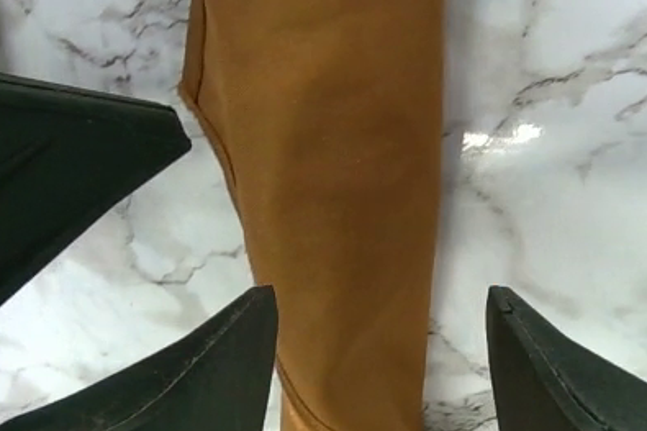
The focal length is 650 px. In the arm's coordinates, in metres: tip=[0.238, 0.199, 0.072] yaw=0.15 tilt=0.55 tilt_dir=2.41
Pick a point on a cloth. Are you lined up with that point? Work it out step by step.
Cloth: at (312, 86)
Where the gripper would land: (442, 219)
Offset right in the picture ≈ -0.026 m
Offset up in the picture ≈ 0.043 m
Picture right, in the arm's axes = (cos(yaw), sin(yaw)) = (cos(0.15), sin(0.15)) = (0.989, 0.149)
Picture up, in the arm's axes = (-sin(yaw), cos(yaw)) = (-0.149, 0.989)
Move = offset right × picture right + offset up × picture up = -0.026 × (0.989, 0.149) + 0.043 × (-0.149, 0.989) = (-0.032, 0.039) m
Target = tip + move = (0.238, 0.199) + (-0.032, 0.039) = (0.206, 0.238) m
Distance to move = √((-0.032)² + 0.039²) = 0.050 m
Lined up (within 0.02 m)? 0.050 ≥ 0.02, so no
